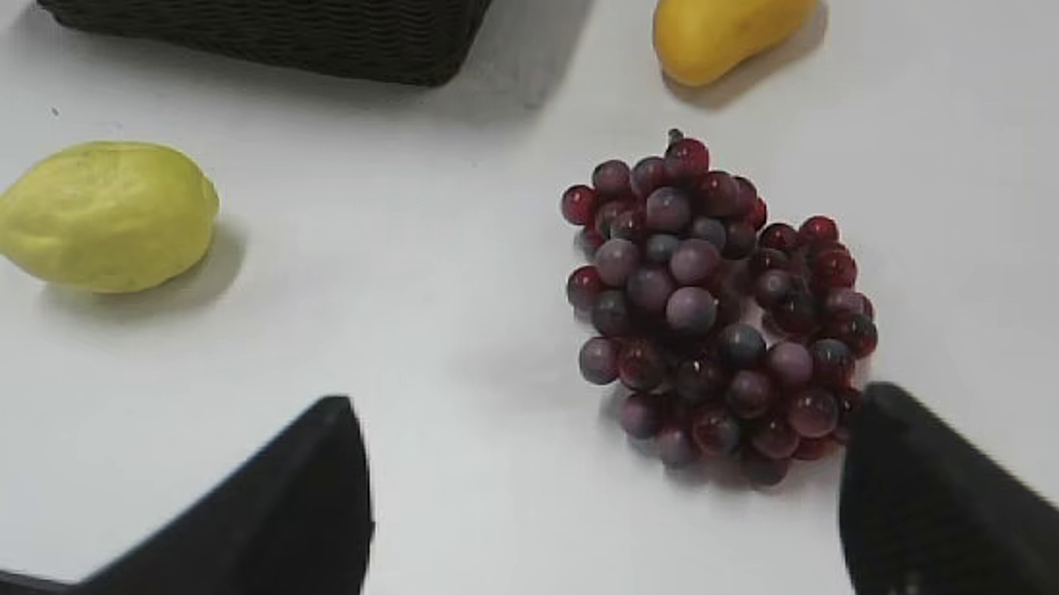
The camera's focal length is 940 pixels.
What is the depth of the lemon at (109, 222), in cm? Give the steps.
Actual size ≈ 6.7 cm
Edge pixels: (109, 143), (109, 291)
Apparent size = 291 - 143 = 148 px
Distance = focal length * actual size / apparent size = 940 * 6.7 / 148 = 42.6 cm
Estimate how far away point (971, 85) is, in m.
0.502
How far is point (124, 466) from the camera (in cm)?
40.3
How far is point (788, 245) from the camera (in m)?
0.400
